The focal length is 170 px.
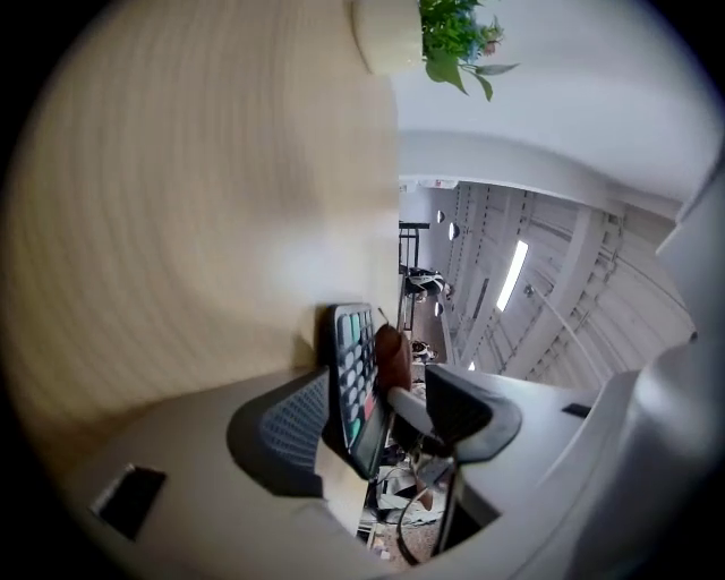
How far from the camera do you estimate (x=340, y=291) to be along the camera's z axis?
0.153 meters

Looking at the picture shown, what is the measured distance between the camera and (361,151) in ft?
0.549

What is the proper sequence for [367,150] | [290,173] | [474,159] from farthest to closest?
[474,159], [367,150], [290,173]

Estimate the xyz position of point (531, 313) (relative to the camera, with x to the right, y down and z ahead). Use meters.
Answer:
(2.728, 0.502, 2.353)

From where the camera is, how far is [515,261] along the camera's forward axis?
7.103 ft

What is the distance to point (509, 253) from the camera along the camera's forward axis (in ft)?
9.912

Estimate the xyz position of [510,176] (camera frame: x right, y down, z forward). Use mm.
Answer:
(927, -749, 875)

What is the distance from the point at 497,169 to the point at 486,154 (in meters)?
0.128

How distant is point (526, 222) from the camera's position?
8.293 ft

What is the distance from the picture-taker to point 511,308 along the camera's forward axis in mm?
2992

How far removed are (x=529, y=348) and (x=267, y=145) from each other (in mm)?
3678

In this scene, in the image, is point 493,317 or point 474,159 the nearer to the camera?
point 474,159

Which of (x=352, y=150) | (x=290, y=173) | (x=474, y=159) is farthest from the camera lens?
(x=474, y=159)

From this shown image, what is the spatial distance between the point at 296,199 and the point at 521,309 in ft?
12.657

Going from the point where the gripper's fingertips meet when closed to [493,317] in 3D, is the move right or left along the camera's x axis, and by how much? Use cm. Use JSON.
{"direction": "right", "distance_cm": 285.6}

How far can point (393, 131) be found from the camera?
1.294 feet

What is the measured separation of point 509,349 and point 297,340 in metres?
4.170

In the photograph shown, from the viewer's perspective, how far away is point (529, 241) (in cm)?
247.3

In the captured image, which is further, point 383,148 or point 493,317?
point 493,317

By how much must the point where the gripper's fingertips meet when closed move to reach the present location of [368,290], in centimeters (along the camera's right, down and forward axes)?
(-1.8, -4.5, 14.3)

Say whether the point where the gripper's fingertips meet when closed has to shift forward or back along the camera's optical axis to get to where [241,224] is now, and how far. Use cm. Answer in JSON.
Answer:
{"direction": "back", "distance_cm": 5.8}

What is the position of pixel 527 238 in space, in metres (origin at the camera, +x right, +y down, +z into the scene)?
(2.847, -0.869, 2.531)

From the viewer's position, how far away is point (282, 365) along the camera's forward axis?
7.9 cm

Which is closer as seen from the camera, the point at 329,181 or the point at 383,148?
the point at 329,181

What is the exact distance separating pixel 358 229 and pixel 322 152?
3.86 inches

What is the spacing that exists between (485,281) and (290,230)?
4.831 m

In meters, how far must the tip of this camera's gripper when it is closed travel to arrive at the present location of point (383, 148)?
0.356
